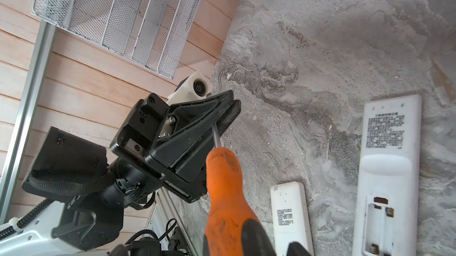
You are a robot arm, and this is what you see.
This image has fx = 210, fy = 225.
Suppose the long remote gets nudged to the left in the picture; would it end up more centred? Answer: yes
If the gripper visits the long remote and then comes home, is the outward part of the trip rightward as seen from the wrist camera? Answer: yes
